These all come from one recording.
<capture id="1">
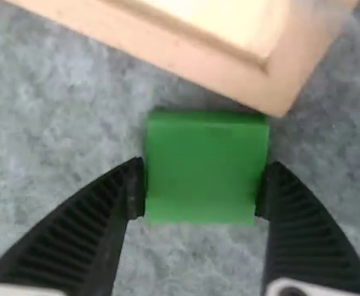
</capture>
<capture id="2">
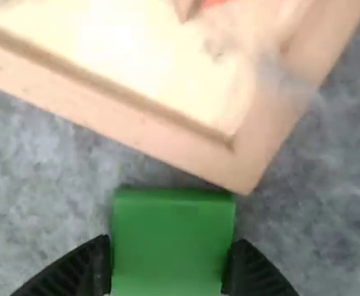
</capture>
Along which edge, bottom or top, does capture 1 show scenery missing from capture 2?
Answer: Bottom.
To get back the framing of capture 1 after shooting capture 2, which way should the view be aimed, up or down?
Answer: Down.
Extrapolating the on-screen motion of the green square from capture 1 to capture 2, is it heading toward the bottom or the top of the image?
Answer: The bottom.
